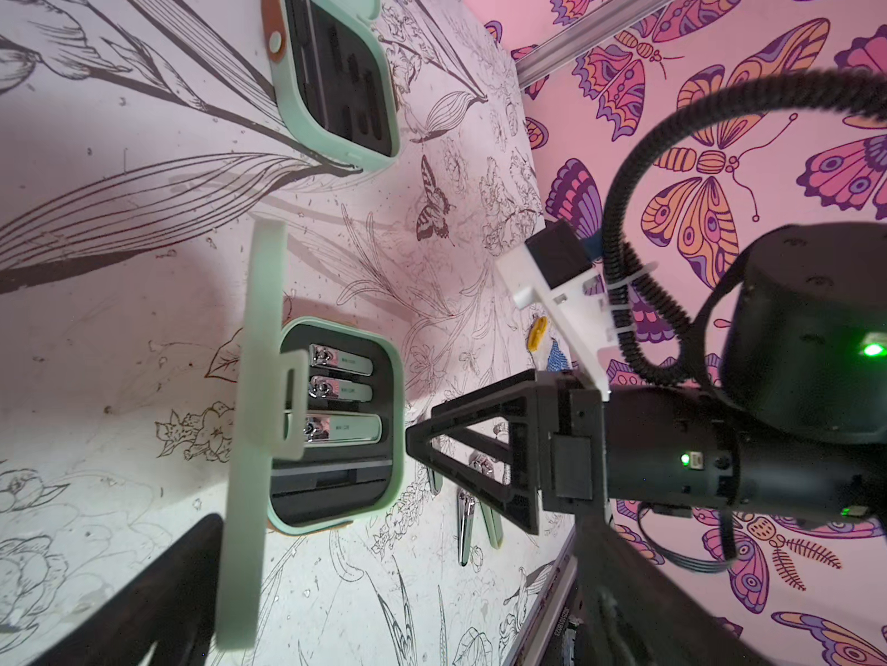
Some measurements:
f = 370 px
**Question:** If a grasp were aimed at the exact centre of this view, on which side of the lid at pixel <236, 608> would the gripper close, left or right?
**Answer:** right

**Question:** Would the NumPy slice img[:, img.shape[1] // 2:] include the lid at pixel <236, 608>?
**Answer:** no

